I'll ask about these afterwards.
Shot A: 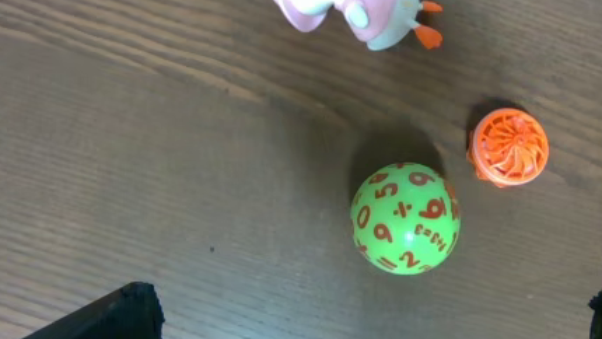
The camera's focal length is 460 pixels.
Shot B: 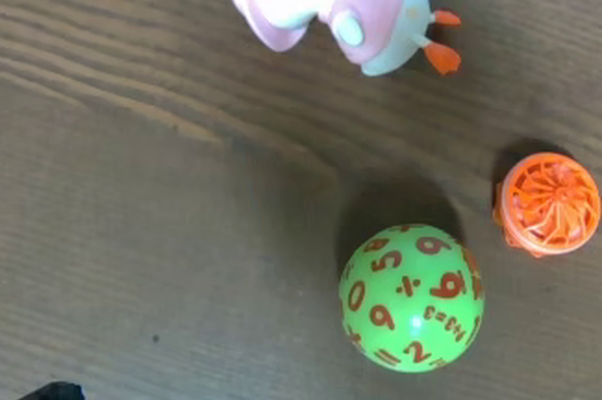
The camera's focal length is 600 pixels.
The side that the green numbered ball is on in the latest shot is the right.
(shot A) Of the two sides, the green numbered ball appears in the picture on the right.
